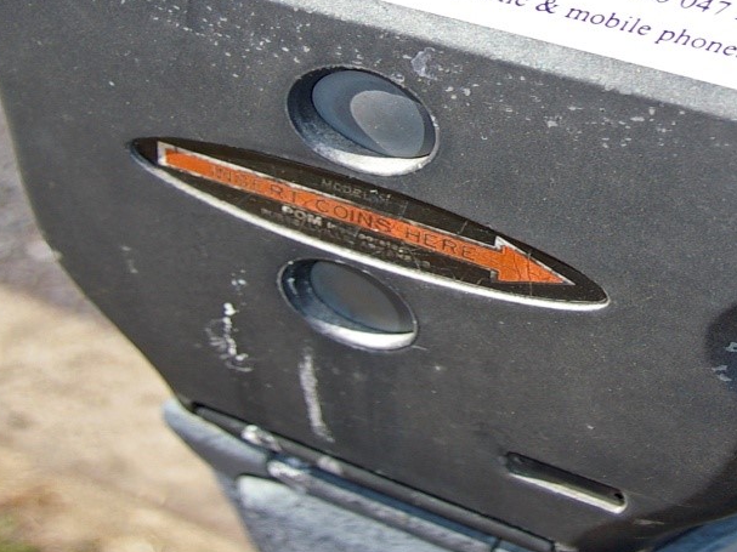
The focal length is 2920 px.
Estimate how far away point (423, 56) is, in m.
0.413
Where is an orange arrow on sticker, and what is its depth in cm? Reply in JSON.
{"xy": [369, 218], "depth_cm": 43.5}
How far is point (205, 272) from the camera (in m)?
0.459
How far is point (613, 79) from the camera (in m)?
0.400
